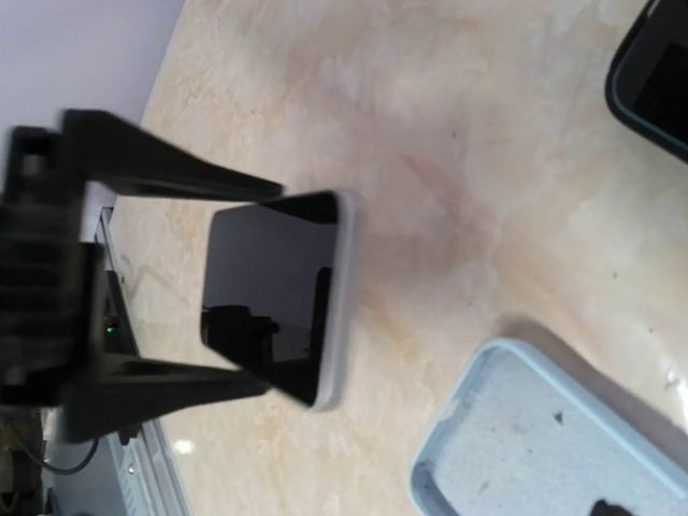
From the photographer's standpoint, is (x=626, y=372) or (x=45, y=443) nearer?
(x=626, y=372)

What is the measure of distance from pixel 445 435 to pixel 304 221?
9.5 cm

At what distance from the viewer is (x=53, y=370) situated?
19.4 cm

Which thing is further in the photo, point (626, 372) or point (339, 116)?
point (339, 116)

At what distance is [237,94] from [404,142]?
0.638 feet

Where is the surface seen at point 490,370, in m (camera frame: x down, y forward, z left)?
(0.040, 0.188, -0.054)

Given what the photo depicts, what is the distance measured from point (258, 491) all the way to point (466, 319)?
7.07 inches

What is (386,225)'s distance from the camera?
245 mm

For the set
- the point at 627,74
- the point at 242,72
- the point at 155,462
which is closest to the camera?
the point at 627,74

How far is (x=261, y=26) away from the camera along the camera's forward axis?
0.375 meters

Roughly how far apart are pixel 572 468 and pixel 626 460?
0.018 metres

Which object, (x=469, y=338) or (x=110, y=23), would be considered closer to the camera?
(x=469, y=338)

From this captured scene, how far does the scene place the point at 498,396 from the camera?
0.603ft

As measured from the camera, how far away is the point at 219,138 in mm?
403

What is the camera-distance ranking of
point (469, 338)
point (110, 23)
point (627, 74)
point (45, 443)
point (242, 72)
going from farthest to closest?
point (45, 443), point (110, 23), point (242, 72), point (469, 338), point (627, 74)

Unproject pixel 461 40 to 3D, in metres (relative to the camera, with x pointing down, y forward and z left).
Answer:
(-0.092, 0.220, -0.052)

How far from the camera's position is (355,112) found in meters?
0.273

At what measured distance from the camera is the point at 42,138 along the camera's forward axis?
176 millimetres

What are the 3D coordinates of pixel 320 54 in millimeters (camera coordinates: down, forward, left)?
(-118, 307, 10)

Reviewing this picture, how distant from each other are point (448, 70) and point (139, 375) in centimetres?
18.0

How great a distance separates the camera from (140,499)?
1.469 ft

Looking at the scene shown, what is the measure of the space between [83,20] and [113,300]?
30.4 centimetres

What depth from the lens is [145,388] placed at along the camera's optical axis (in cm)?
18.7
